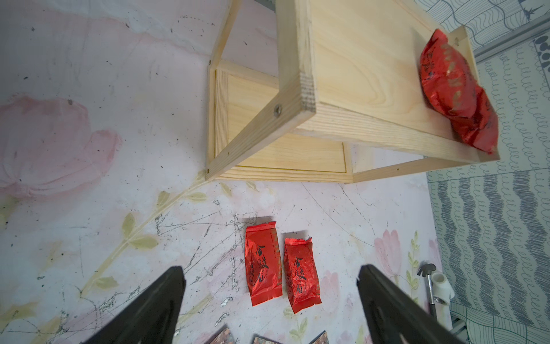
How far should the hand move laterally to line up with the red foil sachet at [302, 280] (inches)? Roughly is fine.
right by 2
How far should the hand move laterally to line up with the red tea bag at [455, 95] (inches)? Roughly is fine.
right by 7
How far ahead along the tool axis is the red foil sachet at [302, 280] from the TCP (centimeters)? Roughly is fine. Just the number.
13
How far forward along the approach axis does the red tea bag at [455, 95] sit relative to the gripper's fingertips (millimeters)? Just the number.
132
